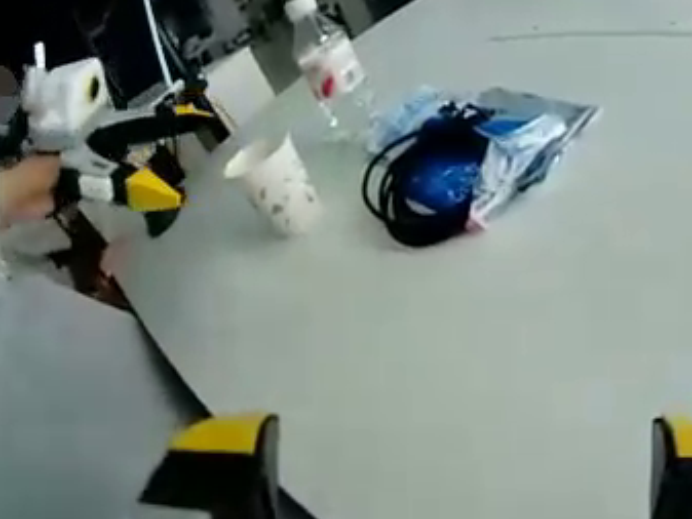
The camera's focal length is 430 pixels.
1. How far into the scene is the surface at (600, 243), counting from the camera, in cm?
The surface at (600, 243) sits about 22.4 centimeters away.
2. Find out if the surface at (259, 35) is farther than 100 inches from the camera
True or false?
true
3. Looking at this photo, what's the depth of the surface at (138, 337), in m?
Somewhere near 0.454 meters.
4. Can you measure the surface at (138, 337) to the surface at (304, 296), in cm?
My estimate is 25.1 centimeters.
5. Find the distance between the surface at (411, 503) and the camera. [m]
I'd estimate 0.184 meters.
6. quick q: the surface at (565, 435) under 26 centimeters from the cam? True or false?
true
